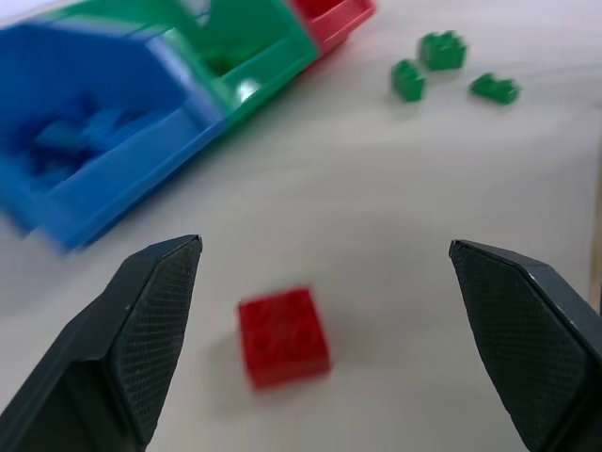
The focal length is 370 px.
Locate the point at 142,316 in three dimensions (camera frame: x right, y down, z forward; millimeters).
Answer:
(-28, 16, 66)

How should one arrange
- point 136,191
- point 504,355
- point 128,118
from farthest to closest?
point 128,118
point 136,191
point 504,355

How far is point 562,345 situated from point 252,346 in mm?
102

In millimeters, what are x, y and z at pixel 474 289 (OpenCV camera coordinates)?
(43, 15, 91)

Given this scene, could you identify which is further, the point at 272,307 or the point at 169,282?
the point at 272,307

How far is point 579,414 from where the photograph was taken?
0.06 meters

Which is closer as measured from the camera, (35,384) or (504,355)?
(35,384)

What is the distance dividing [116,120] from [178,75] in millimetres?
64

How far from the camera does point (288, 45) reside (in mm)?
292

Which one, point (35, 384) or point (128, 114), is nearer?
point (35, 384)

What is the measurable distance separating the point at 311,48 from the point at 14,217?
9.43 inches

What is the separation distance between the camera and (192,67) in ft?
0.75

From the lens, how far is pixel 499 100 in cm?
28.1

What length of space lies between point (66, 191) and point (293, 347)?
0.13 metres

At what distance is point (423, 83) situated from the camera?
0.29m

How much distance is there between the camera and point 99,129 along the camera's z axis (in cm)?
24.9

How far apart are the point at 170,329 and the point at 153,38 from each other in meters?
0.20

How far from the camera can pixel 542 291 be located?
0.07m

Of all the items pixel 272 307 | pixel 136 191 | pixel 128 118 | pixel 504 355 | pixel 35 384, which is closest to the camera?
pixel 35 384

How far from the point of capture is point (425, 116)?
0.921 ft

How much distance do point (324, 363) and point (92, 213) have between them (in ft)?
0.44

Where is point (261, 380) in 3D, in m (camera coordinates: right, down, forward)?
(-0.014, 0.057, 0.137)

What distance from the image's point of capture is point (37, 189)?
0.572ft
